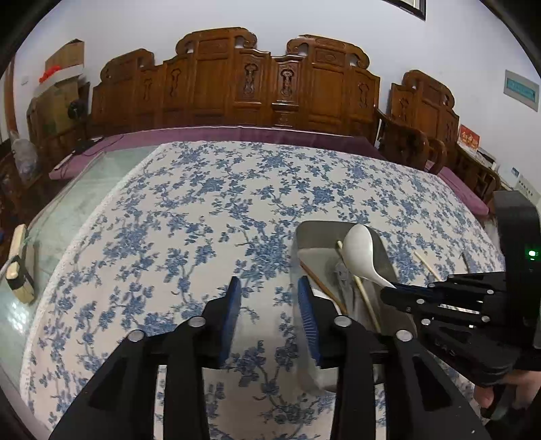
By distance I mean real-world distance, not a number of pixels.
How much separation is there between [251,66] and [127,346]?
1.355 meters

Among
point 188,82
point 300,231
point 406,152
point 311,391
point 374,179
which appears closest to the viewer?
point 311,391

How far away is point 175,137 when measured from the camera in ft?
3.137

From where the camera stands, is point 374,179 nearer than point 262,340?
No

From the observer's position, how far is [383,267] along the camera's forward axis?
24.2 cm

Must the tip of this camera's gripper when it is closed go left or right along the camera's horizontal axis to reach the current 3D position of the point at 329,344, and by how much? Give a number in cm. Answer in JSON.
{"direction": "right", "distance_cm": 2.3}

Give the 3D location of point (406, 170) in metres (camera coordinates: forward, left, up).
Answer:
(0.606, -0.486, 0.216)

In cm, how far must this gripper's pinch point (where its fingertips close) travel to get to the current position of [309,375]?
13.2

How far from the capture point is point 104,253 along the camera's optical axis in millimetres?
260

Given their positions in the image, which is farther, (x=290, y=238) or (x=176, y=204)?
(x=176, y=204)

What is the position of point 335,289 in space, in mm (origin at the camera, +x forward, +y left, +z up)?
(257, -86, -77)

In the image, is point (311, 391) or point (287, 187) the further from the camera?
point (287, 187)

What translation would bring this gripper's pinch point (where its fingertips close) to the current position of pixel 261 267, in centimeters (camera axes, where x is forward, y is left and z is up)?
(14.7, 1.1, -1.5)

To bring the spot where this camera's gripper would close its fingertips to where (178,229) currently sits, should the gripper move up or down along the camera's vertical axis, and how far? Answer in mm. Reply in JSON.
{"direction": "up", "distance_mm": 36}

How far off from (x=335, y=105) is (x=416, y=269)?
1136mm

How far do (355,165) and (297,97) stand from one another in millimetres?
771

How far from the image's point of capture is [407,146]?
2.500 ft

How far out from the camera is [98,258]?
0.821ft

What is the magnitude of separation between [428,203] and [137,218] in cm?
70.3

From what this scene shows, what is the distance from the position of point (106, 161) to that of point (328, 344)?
773mm

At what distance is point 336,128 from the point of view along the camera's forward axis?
44.17 inches

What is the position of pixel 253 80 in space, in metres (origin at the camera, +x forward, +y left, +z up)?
(0.997, 0.097, 0.884)

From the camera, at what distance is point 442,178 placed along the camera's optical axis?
87.1 centimetres

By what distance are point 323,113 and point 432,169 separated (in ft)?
2.316

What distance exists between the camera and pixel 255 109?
1.083 m

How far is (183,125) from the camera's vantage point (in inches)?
43.96

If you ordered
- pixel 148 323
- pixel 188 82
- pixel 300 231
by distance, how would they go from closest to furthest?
pixel 148 323
pixel 300 231
pixel 188 82
